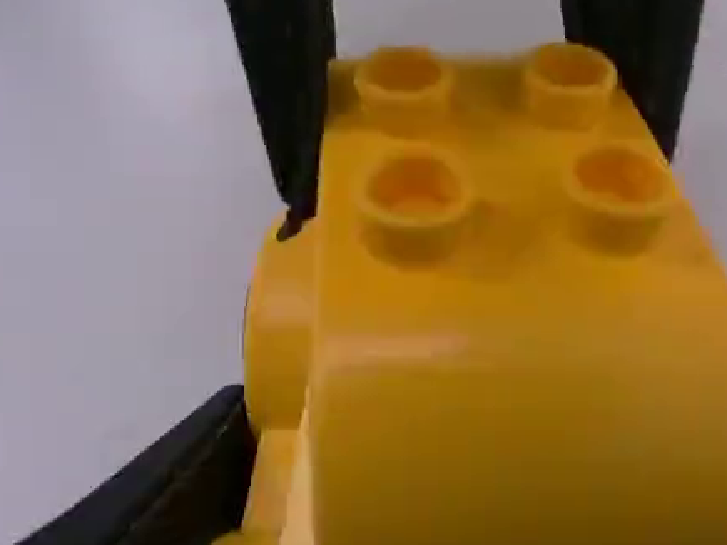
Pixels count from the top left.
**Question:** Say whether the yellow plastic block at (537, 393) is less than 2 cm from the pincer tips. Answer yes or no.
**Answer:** No

